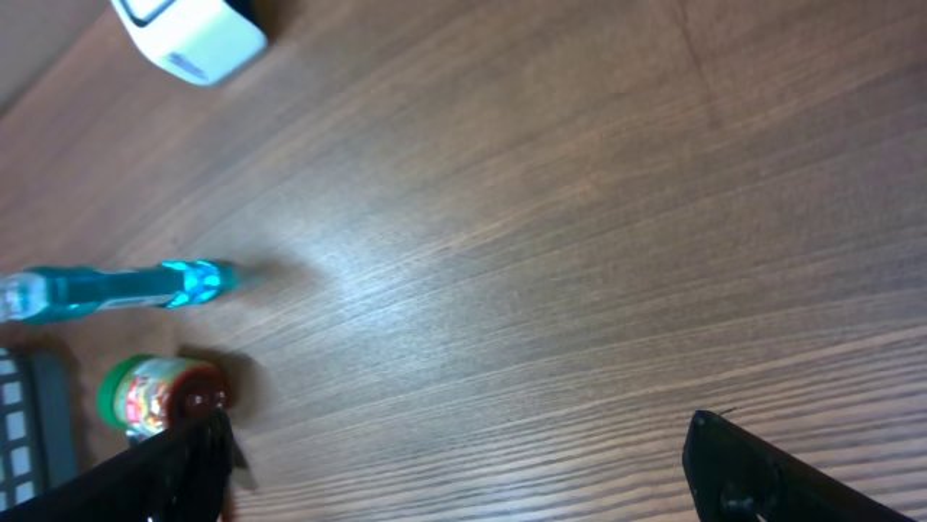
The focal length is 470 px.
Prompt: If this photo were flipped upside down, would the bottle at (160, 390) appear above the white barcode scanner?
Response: Yes

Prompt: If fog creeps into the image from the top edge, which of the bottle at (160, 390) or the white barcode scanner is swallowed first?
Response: The white barcode scanner

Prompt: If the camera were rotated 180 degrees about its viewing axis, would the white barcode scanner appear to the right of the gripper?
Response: Yes

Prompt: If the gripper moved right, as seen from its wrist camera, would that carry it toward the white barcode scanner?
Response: No

